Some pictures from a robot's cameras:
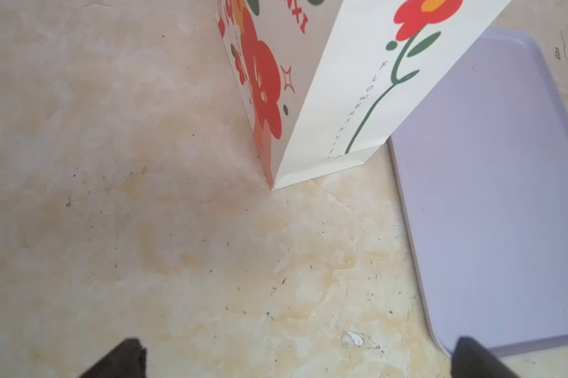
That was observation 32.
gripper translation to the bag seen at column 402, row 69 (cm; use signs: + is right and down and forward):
[6.4, -5.7, 13.1]
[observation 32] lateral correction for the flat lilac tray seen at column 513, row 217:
right
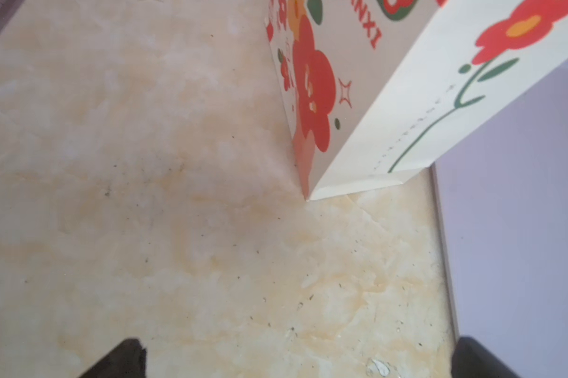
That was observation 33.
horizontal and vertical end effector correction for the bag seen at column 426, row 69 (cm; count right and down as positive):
[5.9, -6.4]
